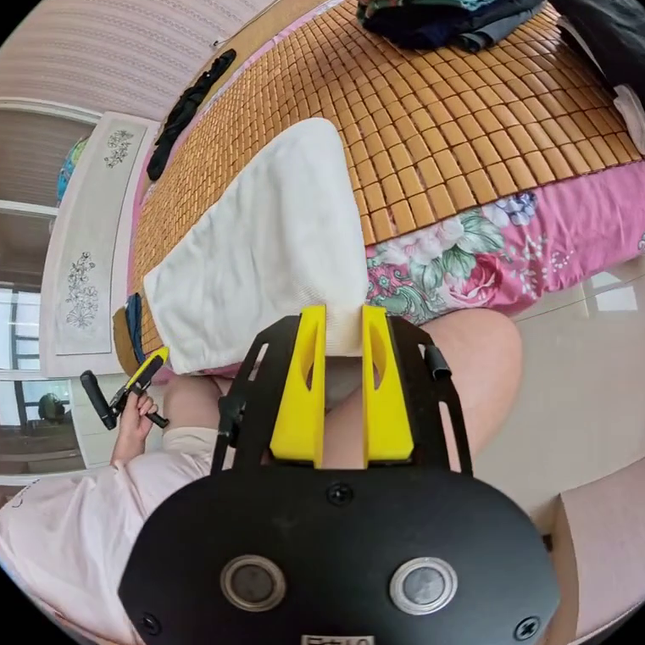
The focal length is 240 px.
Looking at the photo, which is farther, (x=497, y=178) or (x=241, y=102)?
(x=241, y=102)

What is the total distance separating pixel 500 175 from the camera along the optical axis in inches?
8.66

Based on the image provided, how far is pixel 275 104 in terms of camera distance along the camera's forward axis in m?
0.49

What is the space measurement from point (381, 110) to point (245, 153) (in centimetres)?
42.9

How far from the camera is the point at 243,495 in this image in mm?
46

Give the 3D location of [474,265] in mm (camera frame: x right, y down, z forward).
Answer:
(197, -72, 263)

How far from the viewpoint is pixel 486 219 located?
0.24 metres

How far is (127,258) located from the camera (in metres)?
1.44

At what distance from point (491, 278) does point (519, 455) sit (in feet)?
3.14

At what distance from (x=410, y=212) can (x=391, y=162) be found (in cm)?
9.9

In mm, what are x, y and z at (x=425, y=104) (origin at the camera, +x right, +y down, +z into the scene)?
(166, -359, 266)

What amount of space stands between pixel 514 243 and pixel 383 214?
0.19 meters

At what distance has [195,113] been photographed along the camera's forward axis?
36.62 inches

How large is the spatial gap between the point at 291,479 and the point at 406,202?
35.2 cm

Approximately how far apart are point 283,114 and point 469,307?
63.3 centimetres

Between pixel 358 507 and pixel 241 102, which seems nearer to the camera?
pixel 358 507

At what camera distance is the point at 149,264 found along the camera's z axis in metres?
1.04

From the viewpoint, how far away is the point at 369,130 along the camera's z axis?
1.079 feet

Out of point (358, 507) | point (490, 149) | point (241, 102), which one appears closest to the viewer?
point (358, 507)

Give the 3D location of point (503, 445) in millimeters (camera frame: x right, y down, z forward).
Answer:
(738, 526, 733)

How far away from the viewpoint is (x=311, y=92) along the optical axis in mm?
414

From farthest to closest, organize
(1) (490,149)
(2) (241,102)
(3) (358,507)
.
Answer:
1. (2) (241,102)
2. (1) (490,149)
3. (3) (358,507)
